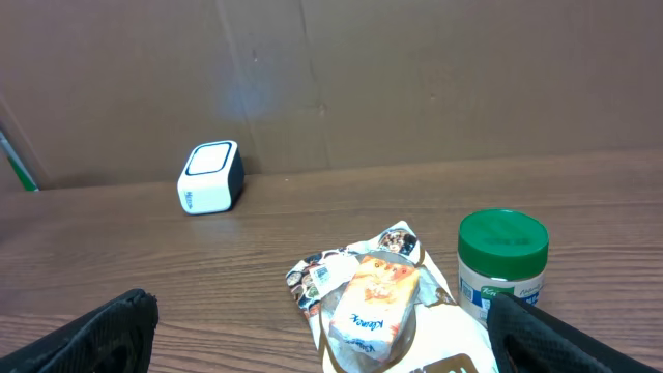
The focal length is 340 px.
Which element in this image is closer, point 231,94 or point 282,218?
point 282,218

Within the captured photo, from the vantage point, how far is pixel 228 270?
0.419 metres

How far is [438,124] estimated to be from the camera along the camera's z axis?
0.568m

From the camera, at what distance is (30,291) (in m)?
0.452

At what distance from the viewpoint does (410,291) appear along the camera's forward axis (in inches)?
10.25

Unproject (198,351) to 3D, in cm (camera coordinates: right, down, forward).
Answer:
(-12.3, 15.8, 31.6)

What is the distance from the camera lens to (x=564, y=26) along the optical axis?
46.9cm

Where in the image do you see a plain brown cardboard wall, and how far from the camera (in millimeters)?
(414, 84), 549 millimeters

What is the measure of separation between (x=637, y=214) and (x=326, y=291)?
364mm

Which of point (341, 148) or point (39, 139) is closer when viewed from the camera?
point (341, 148)

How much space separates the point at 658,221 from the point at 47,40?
103.4 cm

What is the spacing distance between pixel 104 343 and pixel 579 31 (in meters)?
0.617

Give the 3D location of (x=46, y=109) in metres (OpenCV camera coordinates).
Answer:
(-0.643, -0.172, 0.758)

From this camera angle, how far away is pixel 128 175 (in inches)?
31.14

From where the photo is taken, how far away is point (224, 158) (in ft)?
1.906

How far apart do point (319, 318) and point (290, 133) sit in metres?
0.406

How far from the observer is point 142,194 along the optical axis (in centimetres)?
70.5

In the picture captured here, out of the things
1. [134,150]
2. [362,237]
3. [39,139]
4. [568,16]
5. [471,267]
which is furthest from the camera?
[39,139]
